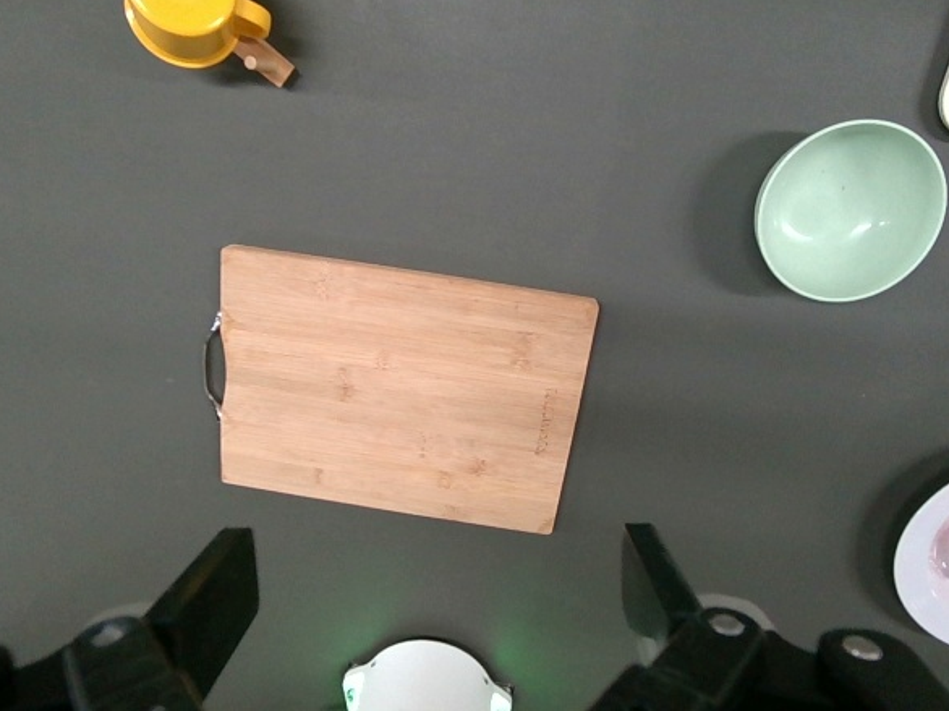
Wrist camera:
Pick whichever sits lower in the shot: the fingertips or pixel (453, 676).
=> In the shot, pixel (453, 676) appears lower than the fingertips.
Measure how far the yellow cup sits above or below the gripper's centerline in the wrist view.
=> It's 24 centimeters up.
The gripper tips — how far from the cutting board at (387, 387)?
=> I'd put it at 41 centimeters.
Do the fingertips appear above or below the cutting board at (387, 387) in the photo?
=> In the photo, the fingertips are below the cutting board at (387, 387).
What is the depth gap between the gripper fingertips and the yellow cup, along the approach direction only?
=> About 26 centimeters.
